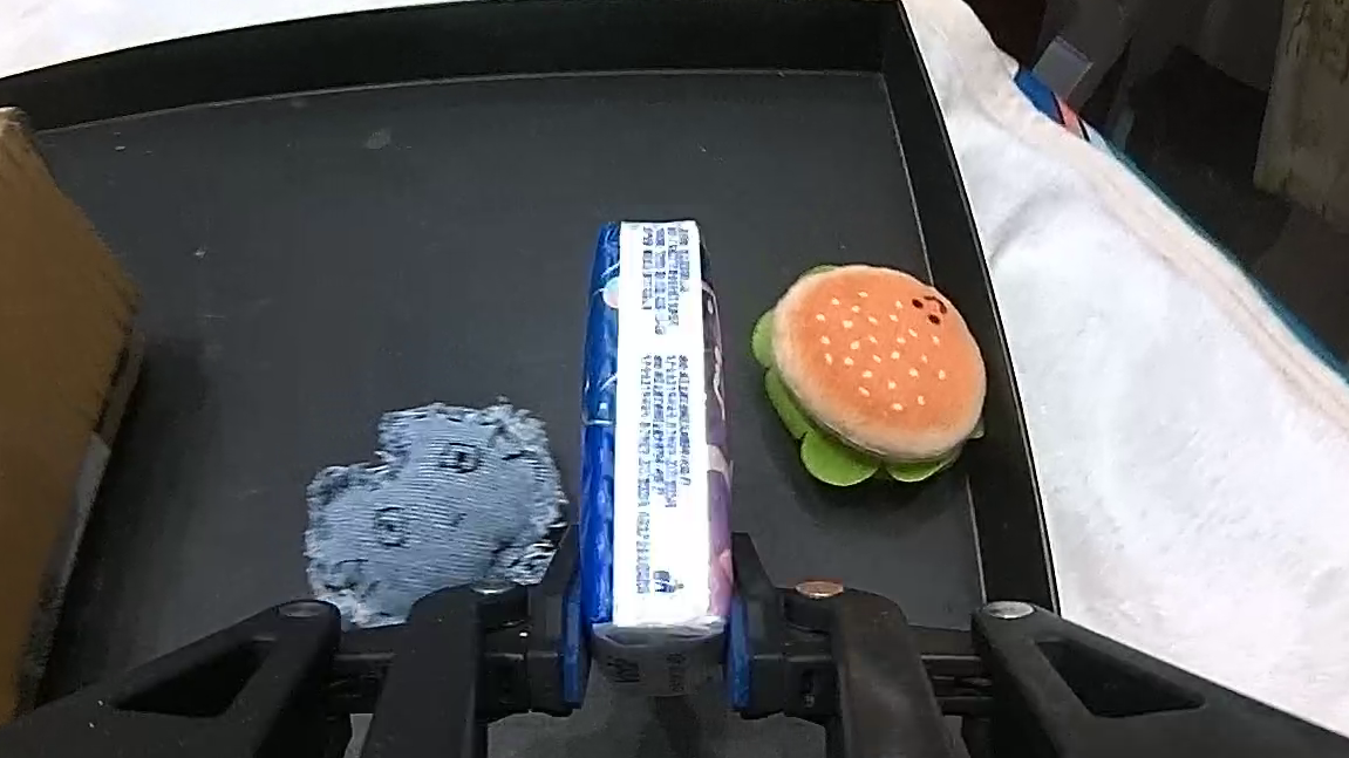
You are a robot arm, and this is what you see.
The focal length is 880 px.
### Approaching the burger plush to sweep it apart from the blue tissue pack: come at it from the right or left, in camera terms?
left

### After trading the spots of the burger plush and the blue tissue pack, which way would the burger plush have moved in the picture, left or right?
left

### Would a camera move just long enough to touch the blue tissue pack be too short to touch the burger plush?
yes

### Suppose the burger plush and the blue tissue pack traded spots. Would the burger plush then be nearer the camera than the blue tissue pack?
yes

